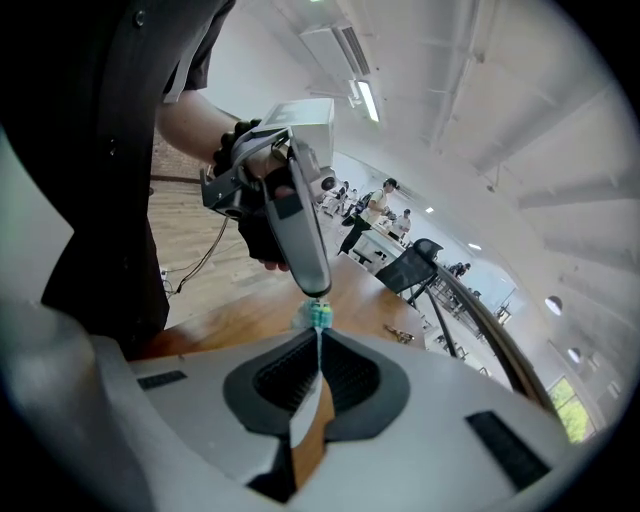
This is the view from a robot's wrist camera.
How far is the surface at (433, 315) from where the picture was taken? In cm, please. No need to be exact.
About 352 centimetres.
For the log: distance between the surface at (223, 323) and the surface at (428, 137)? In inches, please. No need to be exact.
About 178 inches.
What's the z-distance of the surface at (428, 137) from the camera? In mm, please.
About 2533 millimetres.
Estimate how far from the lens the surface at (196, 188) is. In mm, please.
About 2202 millimetres.
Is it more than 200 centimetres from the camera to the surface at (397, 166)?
Yes.
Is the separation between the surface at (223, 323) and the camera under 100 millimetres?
No.
